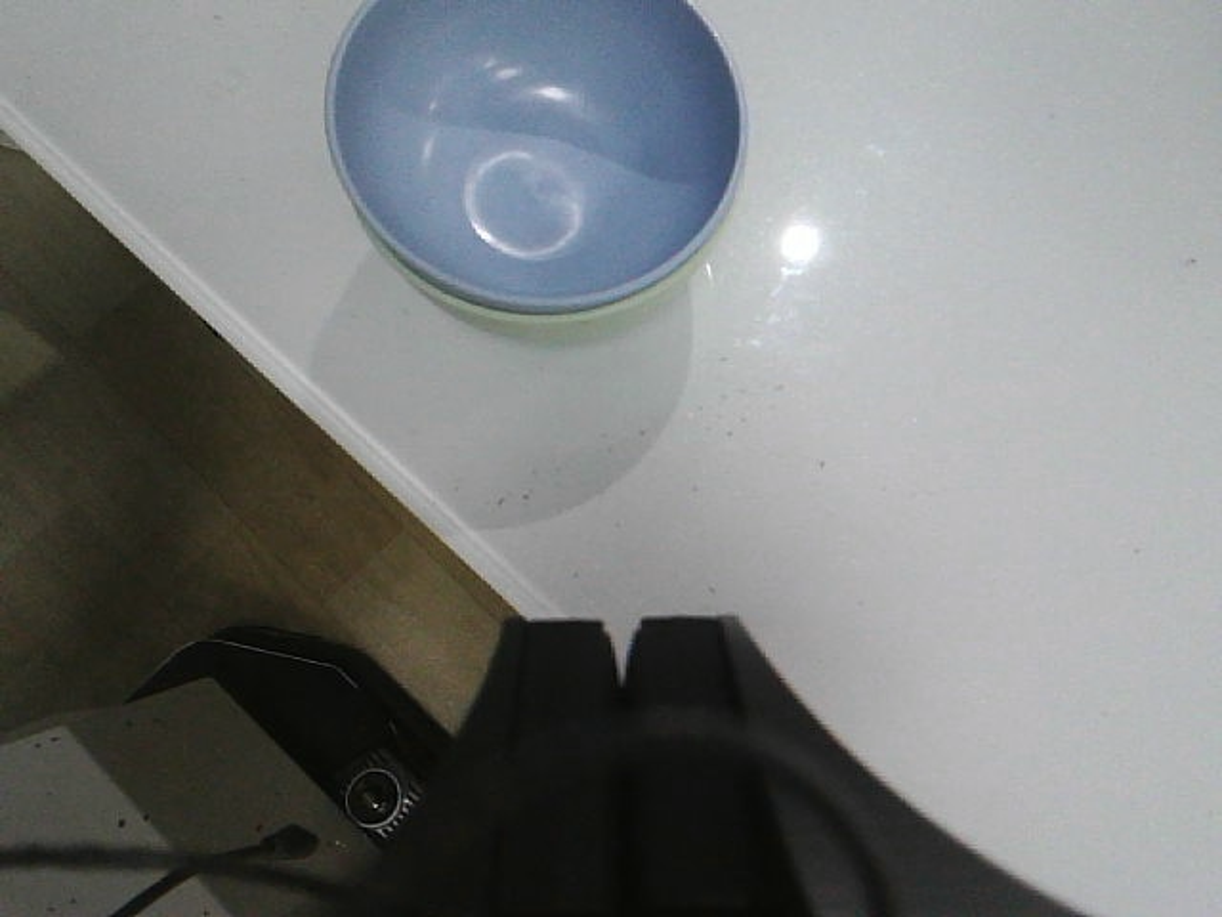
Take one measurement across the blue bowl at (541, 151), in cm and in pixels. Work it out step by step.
Real size ~ 12.9 cm
Edges: (333, 157), (741, 157)
Apparent size = 741 - 333 = 408 px
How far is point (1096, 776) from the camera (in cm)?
30.4
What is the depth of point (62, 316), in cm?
121.8
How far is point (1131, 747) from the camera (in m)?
0.307
